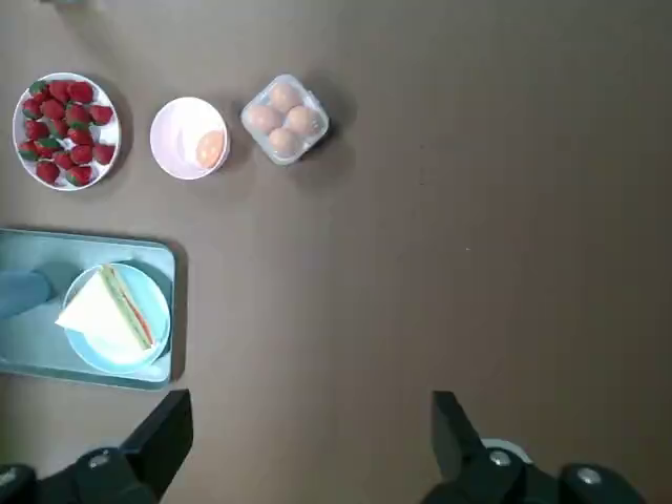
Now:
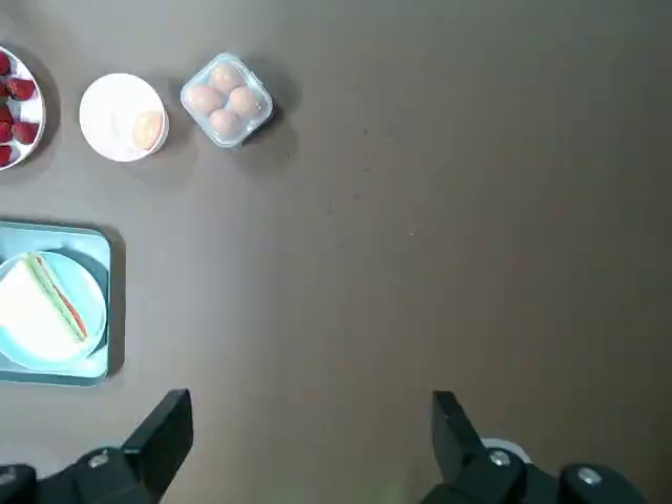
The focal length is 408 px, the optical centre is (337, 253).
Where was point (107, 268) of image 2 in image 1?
[171, 279]
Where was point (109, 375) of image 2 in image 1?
[172, 380]
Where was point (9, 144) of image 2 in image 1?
[90, 165]
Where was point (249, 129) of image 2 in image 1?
[305, 146]
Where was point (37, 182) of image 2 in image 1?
[112, 199]
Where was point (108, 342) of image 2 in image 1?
[171, 349]
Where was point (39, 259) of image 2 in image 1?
[112, 271]
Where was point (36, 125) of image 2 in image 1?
[112, 147]
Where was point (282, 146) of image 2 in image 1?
[338, 162]
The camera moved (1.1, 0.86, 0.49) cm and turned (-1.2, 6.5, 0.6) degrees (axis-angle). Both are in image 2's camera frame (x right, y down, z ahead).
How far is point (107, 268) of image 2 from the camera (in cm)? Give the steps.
In image 1: (171, 279)
Lens distortion: small
Without the rotation = (171, 279) rotated by (1.2, -6.5, -0.6) degrees = (115, 274)
Shift in x = 115 - 107 = 8 px, too small to triangulate
Depth ≈ 62.3 cm
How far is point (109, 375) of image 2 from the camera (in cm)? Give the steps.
In image 1: (172, 380)
Lens distortion: small
Without the rotation = (172, 380) rotated by (1.2, -6.5, -0.6) degrees = (118, 379)
Shift in x = 118 - 109 = 9 px, too small to triangulate
Depth ≈ 64.6 cm
